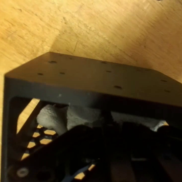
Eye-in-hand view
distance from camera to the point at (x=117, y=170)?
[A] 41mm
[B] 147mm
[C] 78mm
[C] 78mm
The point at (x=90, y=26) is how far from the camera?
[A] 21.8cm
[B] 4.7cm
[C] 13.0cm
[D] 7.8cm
[A] 21.8cm
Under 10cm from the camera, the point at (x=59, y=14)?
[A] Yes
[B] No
[B] No
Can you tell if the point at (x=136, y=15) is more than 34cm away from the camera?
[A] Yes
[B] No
[B] No
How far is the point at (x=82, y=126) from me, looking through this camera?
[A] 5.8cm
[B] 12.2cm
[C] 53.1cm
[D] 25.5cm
[B] 12.2cm
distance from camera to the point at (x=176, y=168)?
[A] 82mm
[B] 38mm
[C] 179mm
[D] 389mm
[A] 82mm
